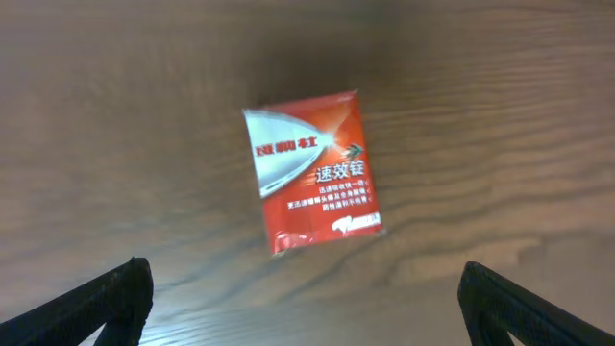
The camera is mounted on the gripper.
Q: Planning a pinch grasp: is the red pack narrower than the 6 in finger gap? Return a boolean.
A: true
